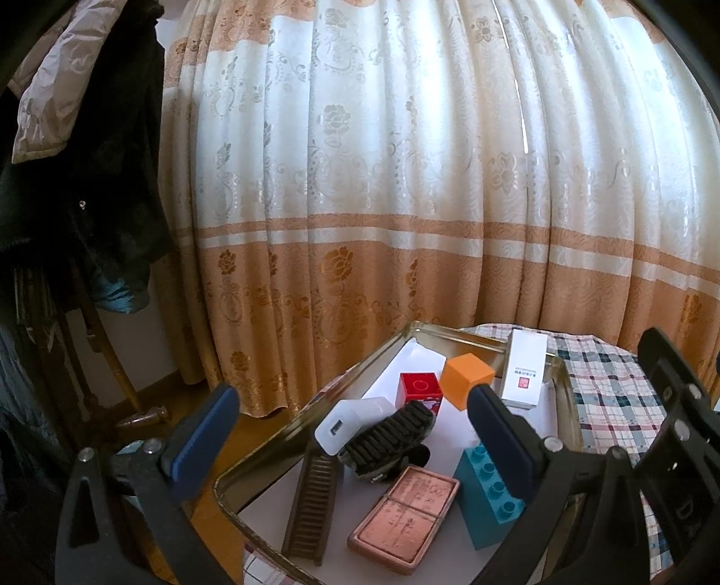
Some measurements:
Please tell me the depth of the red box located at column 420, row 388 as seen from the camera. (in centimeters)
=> 21.5 centimeters.
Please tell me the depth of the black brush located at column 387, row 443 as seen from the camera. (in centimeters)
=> 15.7 centimeters.
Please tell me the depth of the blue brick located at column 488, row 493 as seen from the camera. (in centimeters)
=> 11.3 centimeters.
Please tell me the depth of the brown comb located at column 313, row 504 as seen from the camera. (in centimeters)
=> 13.4 centimeters.
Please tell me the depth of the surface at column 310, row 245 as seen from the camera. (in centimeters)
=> 61.4 centimeters.
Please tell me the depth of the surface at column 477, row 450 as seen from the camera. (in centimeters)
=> 14.6 centimeters.
